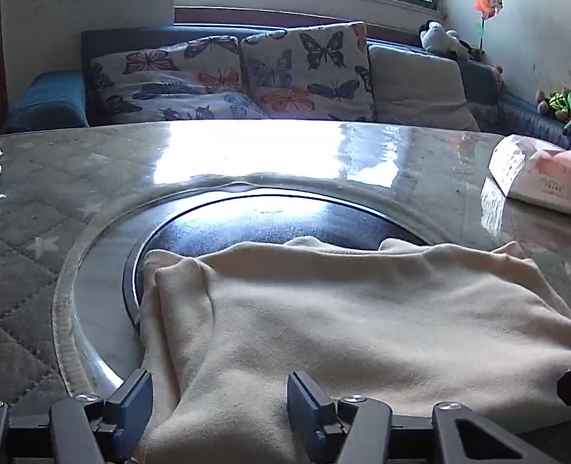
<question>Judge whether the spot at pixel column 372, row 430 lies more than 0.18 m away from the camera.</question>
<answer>nope</answer>
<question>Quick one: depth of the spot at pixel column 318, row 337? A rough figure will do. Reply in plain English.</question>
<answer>That's 0.2 m.</answer>
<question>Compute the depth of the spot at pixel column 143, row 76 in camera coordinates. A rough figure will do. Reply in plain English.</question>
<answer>The camera is 1.6 m from the spot at pixel column 143, row 76.</answer>
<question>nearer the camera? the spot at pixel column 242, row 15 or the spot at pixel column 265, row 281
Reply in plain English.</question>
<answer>The spot at pixel column 265, row 281 is closer.</answer>
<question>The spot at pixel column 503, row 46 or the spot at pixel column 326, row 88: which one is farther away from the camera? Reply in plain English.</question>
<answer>The spot at pixel column 503, row 46 is the more distant one.</answer>
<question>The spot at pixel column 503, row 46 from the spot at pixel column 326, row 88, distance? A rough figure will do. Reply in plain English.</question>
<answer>Estimated: 1.5 m.</answer>
